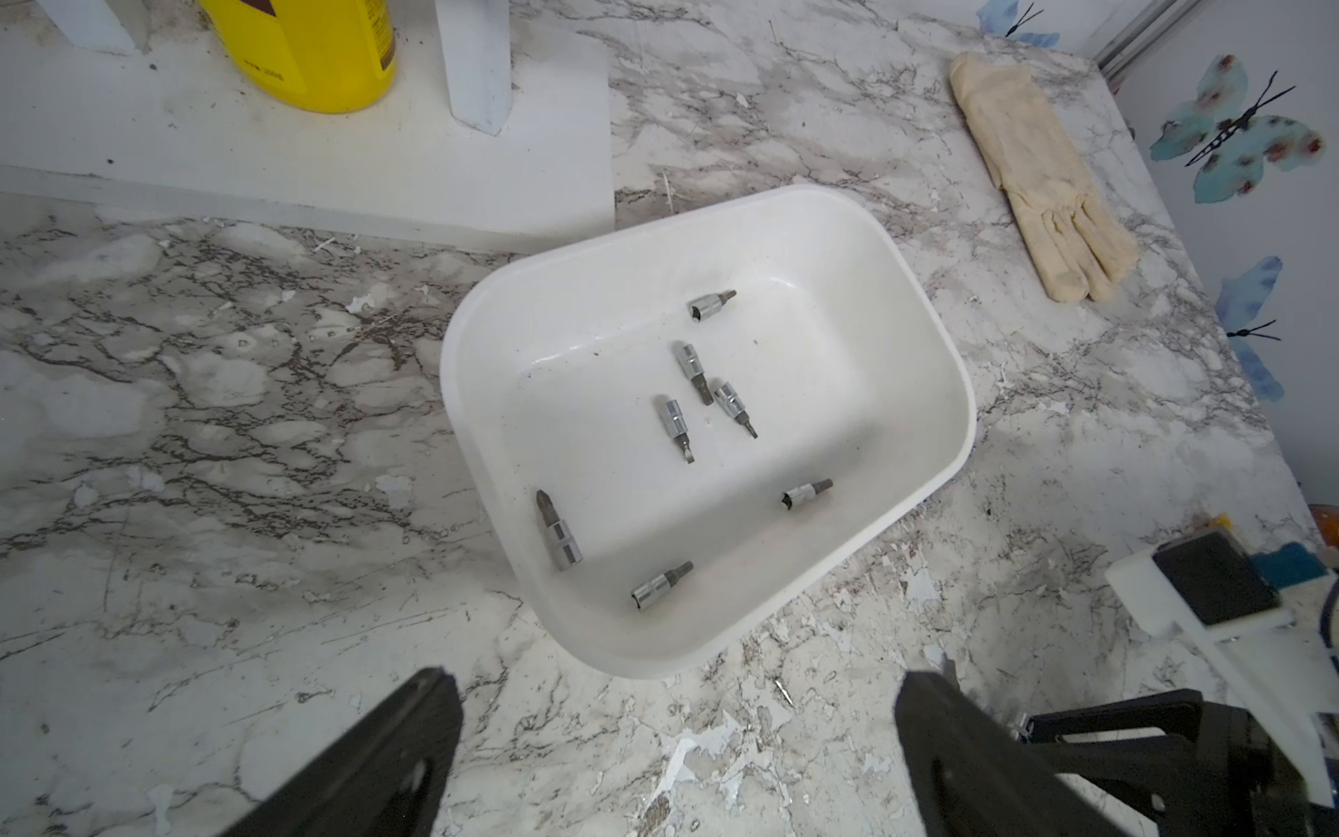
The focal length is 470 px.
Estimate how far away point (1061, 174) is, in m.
0.439
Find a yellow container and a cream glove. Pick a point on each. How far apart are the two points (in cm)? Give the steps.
Yellow container: at (311, 51), depth ≈ 20.3 cm
Cream glove: at (1043, 182), depth ≈ 42.6 cm
Offset in the image plane ≈ 49.6 cm
Depth offset = 42.6 - 20.3 = 22.3 cm
Distance = √(offset in the image plane² + depth offset²) = √(49.6² + 22.3²) = 54.4 cm
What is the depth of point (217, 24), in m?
0.197
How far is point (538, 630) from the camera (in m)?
0.215
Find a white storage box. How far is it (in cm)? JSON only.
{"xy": [464, 347], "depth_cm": 18.0}
